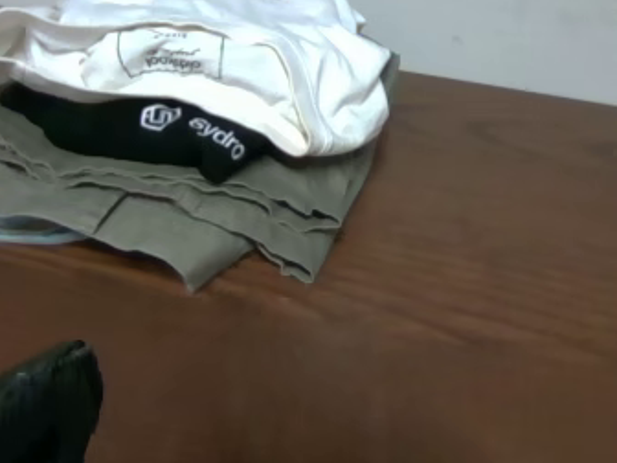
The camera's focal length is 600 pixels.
Where is the white fabric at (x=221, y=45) left-right relative to the gripper fingers, and how far? Use millimetres. Answer in JSON. Count left as positive. -> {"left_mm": 97}
How far in the gripper's pointing direction does the white fabric lie beyond the fingertips? Use millimetres. Answer in JSON. -> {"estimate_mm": 280}
